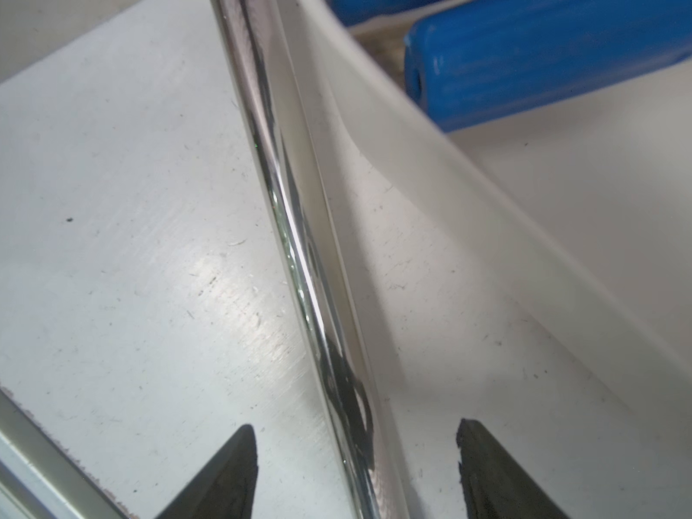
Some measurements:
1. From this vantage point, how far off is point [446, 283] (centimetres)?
12.5 centimetres
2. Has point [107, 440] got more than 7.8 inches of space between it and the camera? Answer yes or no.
no
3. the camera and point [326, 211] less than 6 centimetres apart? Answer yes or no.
no
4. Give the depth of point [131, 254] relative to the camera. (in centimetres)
12.1 centimetres
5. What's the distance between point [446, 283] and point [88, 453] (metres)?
0.174 metres
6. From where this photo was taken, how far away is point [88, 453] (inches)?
4.8 inches
